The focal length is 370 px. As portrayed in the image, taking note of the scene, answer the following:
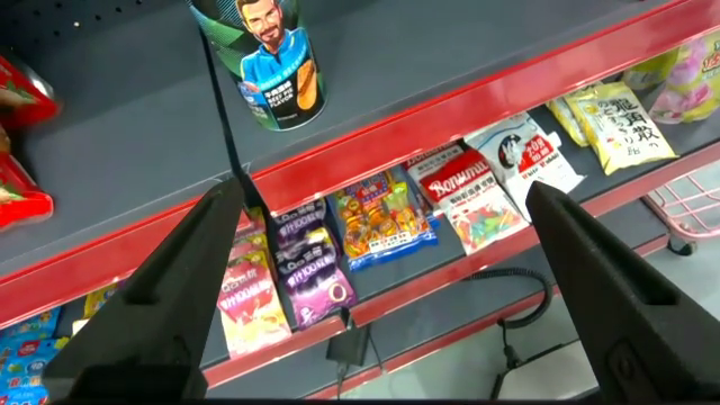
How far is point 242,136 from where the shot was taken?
0.30 metres

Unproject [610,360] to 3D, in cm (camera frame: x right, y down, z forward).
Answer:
(5.8, 3.5, 8.5)

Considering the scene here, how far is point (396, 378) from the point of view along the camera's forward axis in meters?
1.02

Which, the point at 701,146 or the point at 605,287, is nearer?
the point at 605,287

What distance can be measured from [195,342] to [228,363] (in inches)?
24.10

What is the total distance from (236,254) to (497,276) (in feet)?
2.29

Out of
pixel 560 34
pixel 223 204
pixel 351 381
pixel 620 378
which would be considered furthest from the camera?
pixel 351 381

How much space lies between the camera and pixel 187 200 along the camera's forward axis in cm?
27.9

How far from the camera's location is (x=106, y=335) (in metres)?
0.07

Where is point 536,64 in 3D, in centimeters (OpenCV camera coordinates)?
(14.0, -11.5, 29.2)

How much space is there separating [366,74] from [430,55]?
0.06 m

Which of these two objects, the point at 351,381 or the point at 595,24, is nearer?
the point at 595,24

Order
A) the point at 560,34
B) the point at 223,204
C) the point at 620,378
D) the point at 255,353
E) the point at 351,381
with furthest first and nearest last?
the point at 351,381 → the point at 255,353 → the point at 560,34 → the point at 223,204 → the point at 620,378

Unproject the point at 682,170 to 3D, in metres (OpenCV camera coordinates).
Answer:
(0.613, -0.074, 0.698)

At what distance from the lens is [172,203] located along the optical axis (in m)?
0.28

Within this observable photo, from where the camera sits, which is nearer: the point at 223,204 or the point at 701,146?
the point at 223,204

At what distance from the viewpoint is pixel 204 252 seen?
0.10 metres

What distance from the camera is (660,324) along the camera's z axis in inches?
2.87

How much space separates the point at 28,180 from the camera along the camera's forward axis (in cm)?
31.0

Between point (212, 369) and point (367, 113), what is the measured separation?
54.7 centimetres

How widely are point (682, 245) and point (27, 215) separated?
1390 mm

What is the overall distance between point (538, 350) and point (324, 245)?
0.69 metres

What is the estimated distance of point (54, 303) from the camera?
298mm
